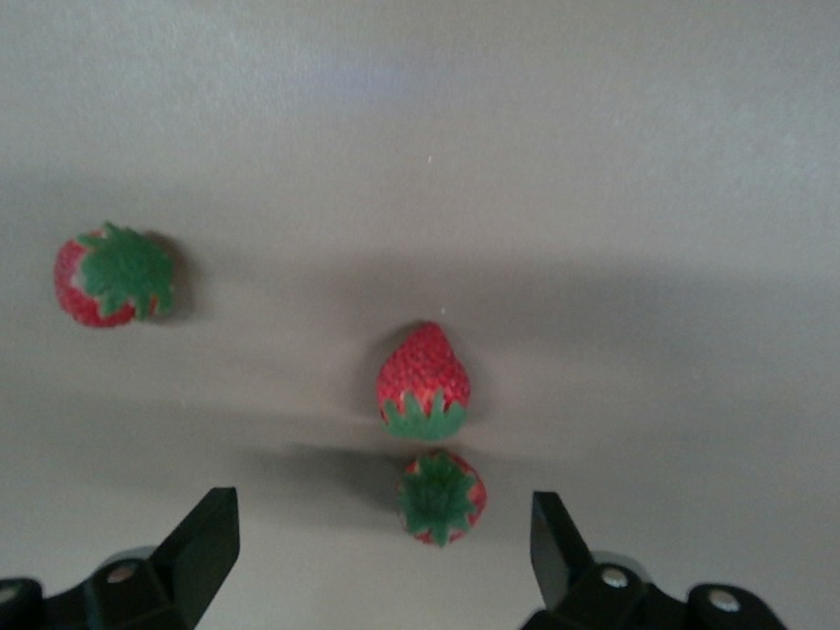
I need the gripper to get away from the red strawberry @ 421,383. In the image, should it go down or up? -> Down.
Is the claw hovering to the left of the carried strawberry @ 441,492? -> Yes.
In this photo, would you say the carried strawberry @ 441,492 is down or up from the red strawberry @ 421,383? -> Down.
How should the gripper move sideways to get away from the red strawberry @ 421,383: to the left or to the right? -> Left.
